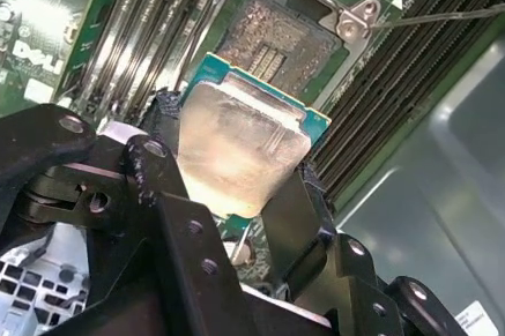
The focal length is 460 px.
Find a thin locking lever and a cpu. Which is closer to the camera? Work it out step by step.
Thin locking lever: at (445, 16), depth ≈ 20.7 cm
Cpu: at (243, 143), depth ≈ 14.3 cm
Comparison: 14.3 < 20.7
Closer: cpu
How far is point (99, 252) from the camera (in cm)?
10.6
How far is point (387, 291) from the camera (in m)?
0.11
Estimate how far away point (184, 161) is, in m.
0.15
